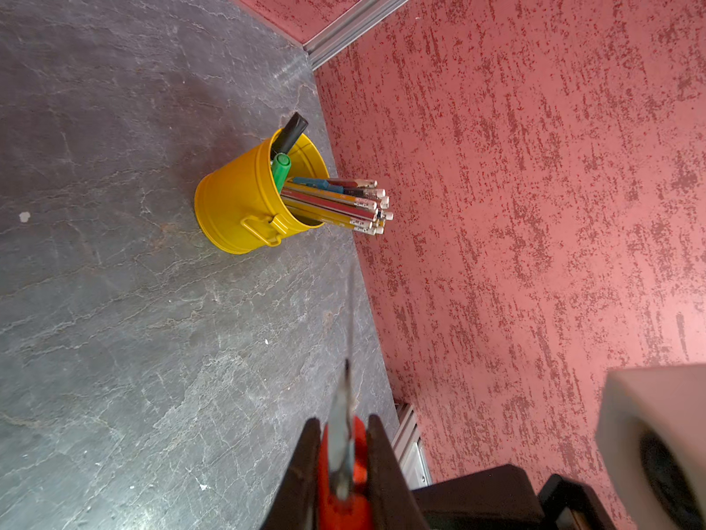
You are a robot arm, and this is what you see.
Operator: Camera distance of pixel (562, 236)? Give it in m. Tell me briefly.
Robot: 0.482 m.
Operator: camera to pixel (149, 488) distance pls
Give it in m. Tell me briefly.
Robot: Roughly 0.231 m.
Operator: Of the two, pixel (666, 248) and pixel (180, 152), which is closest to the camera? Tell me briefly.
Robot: Pixel (180, 152) is the nearer one.
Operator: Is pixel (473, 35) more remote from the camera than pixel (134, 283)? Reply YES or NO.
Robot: YES
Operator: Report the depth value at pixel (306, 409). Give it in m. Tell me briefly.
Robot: Estimated at 0.391 m.
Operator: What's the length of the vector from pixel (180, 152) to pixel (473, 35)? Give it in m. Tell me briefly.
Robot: Best guess: 0.483 m.
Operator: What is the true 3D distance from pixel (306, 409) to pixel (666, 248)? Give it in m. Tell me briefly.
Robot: The distance is about 0.535 m.
